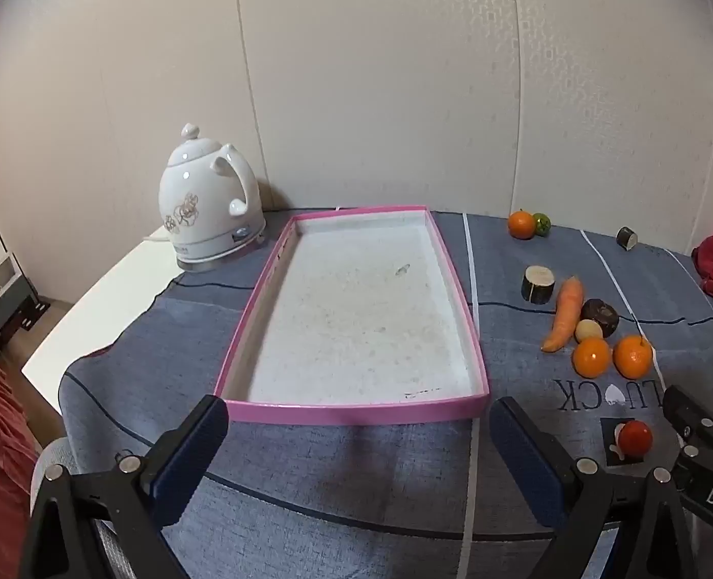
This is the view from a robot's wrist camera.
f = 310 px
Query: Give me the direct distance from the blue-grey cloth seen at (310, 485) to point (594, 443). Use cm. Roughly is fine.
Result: 20
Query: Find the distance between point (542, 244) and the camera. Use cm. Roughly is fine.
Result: 37
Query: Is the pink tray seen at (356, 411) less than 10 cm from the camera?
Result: no
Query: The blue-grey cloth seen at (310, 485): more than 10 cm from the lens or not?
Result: yes
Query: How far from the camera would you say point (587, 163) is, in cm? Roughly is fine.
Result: 33
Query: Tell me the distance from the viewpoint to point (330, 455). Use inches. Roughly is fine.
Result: 7
